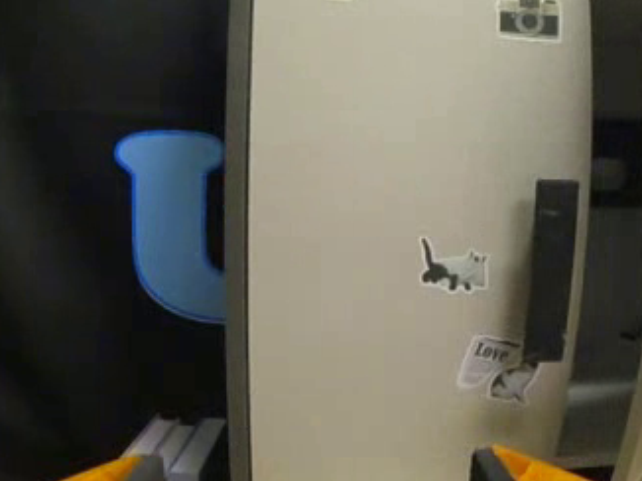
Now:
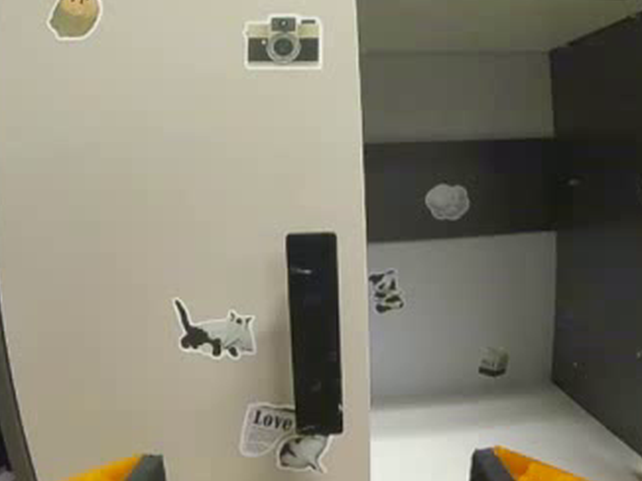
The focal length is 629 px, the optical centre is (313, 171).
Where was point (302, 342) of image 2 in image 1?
[540, 275]
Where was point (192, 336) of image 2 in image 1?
[432, 271]
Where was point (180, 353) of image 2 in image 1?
[419, 288]
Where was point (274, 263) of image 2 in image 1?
[520, 206]
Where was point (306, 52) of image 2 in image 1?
[548, 27]
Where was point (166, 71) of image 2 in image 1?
[427, 36]
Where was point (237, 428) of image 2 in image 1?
[458, 360]
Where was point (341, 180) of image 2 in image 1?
[573, 140]
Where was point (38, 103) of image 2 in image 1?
[303, 56]
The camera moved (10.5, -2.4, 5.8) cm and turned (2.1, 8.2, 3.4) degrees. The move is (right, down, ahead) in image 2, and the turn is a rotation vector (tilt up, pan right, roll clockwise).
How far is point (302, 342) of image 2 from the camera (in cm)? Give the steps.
Same point in image 1: (540, 275)
Lens distortion: too large to triangulate
Depth by eye ≈ 35.4 cm
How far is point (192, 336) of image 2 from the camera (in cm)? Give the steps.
Same point in image 1: (432, 271)
Lens distortion: too large to triangulate
Depth by eye ≈ 38.9 cm
